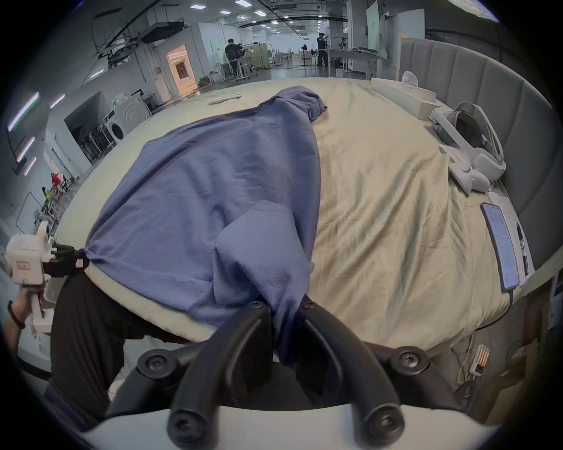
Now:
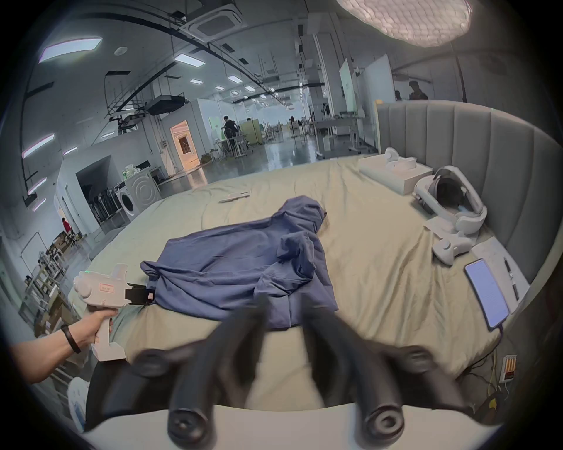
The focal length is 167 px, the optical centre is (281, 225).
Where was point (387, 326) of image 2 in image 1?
[395, 229]
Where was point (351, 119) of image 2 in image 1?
[371, 56]
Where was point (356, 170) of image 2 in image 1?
[368, 87]
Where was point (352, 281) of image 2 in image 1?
[350, 167]
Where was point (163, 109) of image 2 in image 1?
[159, 36]
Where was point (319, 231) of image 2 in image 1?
[315, 120]
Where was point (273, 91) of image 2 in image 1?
[286, 19]
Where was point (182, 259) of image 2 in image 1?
[155, 154]
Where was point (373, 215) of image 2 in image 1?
[381, 121]
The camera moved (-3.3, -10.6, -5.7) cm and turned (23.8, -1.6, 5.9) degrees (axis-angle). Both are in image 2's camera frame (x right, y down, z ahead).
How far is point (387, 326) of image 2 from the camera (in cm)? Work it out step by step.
Match in image 1: (395, 229)
Lens distortion: too large to triangulate
Depth ≈ 19.6 cm
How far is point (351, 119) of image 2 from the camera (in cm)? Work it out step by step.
Match in image 1: (371, 56)
Lens distortion: too large to triangulate
Depth ≈ 268.6 cm
